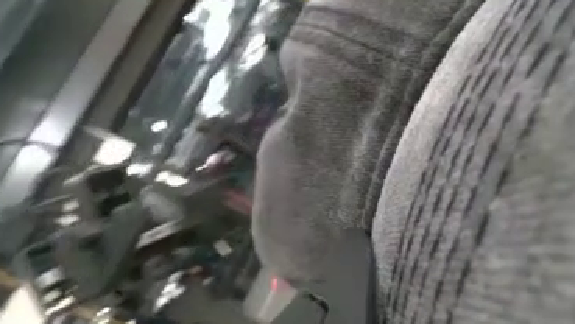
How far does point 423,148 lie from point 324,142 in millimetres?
55

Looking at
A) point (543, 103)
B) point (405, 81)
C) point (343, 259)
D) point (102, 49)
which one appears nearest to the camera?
point (543, 103)

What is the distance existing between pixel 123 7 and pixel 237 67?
80.3 cm

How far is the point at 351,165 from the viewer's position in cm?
13.1

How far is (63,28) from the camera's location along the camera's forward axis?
3.283 m

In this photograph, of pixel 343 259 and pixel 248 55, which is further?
pixel 248 55

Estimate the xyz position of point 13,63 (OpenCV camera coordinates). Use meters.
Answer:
(-1.669, -0.607, 3.248)

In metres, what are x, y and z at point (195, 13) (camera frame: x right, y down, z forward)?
(-0.606, -0.998, 3.453)

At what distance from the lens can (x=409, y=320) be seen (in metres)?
0.070

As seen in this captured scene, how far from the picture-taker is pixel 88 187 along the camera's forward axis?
0.457 meters

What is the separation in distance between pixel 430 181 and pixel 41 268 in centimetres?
38.7

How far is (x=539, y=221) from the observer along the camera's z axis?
5.5cm

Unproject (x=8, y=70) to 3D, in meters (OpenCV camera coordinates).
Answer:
(-1.695, -0.559, 3.246)

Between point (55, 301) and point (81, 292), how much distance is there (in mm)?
18

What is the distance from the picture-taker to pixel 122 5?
3323 mm

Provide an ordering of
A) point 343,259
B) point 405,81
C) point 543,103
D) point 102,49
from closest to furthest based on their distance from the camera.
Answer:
point 543,103 < point 343,259 < point 405,81 < point 102,49

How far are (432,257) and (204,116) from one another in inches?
135.61

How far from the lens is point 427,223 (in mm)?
72

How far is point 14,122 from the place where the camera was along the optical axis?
3.247m

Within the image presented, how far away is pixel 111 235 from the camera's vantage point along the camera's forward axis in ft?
1.376

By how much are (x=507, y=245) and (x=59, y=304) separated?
0.399 m

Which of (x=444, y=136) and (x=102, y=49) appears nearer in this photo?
(x=444, y=136)
